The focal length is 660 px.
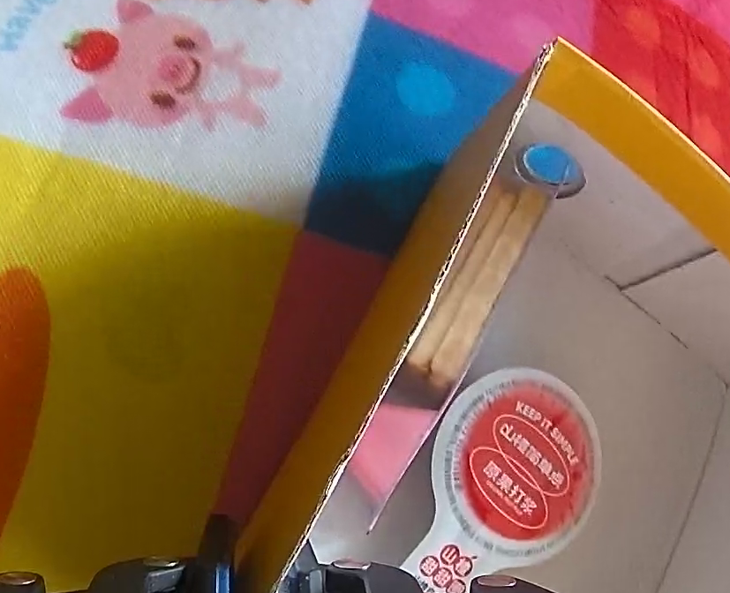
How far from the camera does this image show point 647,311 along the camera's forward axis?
21.4cm

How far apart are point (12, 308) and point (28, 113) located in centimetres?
6.8

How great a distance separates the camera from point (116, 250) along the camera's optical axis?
0.190 meters

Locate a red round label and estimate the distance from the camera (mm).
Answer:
(517, 476), 200 mm

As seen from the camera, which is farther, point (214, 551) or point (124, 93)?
point (124, 93)

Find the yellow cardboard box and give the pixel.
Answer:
[689, 215]

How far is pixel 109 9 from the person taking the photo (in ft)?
0.694

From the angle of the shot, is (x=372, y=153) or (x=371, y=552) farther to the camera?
(x=372, y=153)

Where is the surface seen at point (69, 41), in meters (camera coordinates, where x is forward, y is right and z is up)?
(0.204, -0.099, 0.093)

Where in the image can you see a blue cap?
(544, 167)

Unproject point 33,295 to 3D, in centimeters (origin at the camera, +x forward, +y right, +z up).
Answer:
(17.9, -9.8, 0.2)

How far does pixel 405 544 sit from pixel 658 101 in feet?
0.743

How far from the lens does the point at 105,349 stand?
182 millimetres

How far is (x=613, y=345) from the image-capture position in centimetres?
21.4

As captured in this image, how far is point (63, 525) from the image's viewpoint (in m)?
0.166

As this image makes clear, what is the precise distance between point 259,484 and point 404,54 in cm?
16.3

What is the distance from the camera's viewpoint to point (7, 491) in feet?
0.534

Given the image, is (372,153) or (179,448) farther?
(372,153)

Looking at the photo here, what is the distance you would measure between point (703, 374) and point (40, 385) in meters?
0.216

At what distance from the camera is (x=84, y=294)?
0.184m
